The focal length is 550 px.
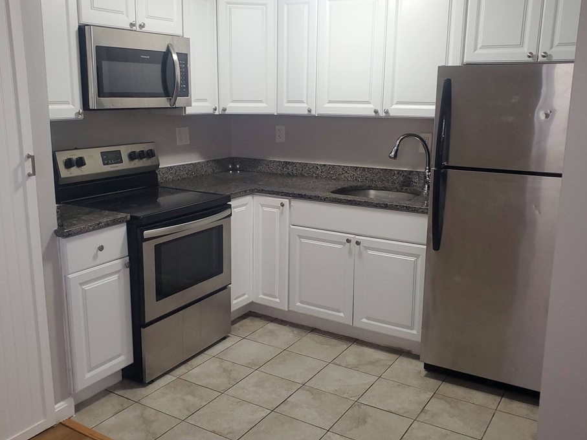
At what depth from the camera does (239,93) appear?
347cm

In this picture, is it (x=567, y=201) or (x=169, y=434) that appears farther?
(x=169, y=434)

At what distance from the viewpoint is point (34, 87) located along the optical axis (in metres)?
2.14

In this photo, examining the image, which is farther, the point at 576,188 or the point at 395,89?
the point at 395,89

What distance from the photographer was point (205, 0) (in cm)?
324

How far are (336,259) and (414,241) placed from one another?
50cm

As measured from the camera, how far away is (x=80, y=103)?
258cm

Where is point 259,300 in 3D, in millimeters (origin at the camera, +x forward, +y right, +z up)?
(3544, -219, -521)

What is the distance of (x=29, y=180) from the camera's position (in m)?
2.15

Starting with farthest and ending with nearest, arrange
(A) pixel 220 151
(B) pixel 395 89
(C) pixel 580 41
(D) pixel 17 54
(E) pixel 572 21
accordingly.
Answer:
(A) pixel 220 151 → (B) pixel 395 89 → (E) pixel 572 21 → (D) pixel 17 54 → (C) pixel 580 41

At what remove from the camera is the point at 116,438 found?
7.67ft

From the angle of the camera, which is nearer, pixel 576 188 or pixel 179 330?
pixel 576 188

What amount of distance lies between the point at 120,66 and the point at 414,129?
1773mm

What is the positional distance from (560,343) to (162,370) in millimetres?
1864

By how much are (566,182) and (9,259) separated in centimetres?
205

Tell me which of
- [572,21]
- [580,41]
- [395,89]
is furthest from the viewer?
[395,89]

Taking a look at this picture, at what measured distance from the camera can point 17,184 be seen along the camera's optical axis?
6.94ft

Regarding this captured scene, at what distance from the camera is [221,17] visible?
3.33m

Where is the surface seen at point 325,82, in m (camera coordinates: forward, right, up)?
(3.30, 0.20, 0.83)

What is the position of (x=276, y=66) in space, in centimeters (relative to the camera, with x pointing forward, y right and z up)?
(343, -11, 97)

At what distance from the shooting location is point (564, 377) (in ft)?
6.25

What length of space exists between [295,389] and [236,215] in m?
1.08

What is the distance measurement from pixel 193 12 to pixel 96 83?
0.87 metres
